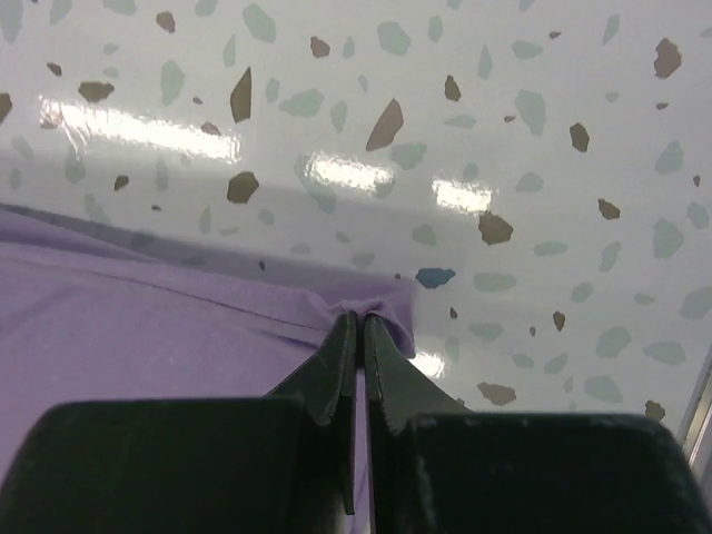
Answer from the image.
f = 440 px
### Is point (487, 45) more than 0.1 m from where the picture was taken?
Yes.

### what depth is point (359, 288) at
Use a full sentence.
The distance between the lens and point (359, 288) is 23.0 cm.

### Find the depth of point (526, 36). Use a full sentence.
Measured from the camera, point (526, 36) is 20.5 cm away.

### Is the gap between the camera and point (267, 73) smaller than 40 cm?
Yes.

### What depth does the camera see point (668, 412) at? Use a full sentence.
From the viewpoint of this photo, point (668, 412) is 23.0 cm away.

